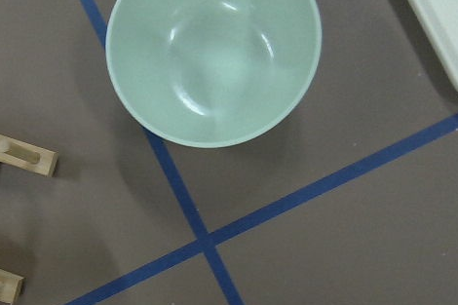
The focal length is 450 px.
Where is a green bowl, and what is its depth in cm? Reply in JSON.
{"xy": [212, 60], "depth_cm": 32.9}
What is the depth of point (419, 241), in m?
0.311
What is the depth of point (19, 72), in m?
0.363
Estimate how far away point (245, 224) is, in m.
0.331
